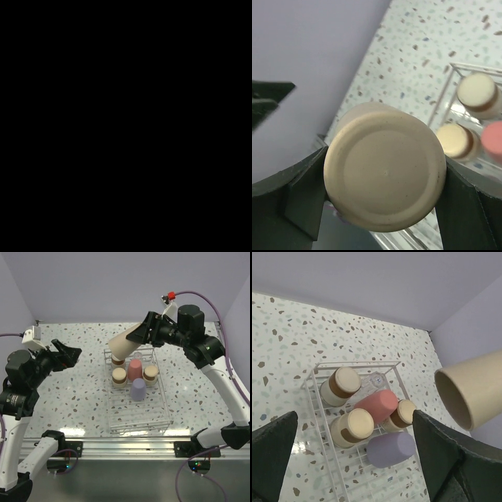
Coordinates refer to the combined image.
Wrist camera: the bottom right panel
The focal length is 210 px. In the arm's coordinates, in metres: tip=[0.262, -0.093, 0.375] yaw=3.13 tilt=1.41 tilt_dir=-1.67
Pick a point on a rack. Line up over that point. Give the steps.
Rack: pixel (368, 483)
Going straight down, the gripper lands at: (272, 471)
Offset right in the image ≈ 0.232 m
Offset up in the image ≈ -0.012 m
Image right, in the arm's axes = (cos(yaw), sin(yaw)) = (cos(3.13), sin(3.13)) = (-1.000, 0.012)
Image up, in the arm's axes = (-sin(yaw), cos(yaw)) = (-0.012, -1.000)
Move = offset right * image right + offset up * image up = 0.232 * (-1.000, 0.012) + (-0.012) * (-0.012, -1.000) = (-0.232, 0.015) m
Goal = tip + move = (0.262, -0.093) + (-0.232, 0.015) = (0.030, -0.078) m
Distance to move = sqrt((-0.232)^2 + 0.015^2) = 0.232 m
Lined up before moving (within 0.02 m)? 0.232 >= 0.02, so no
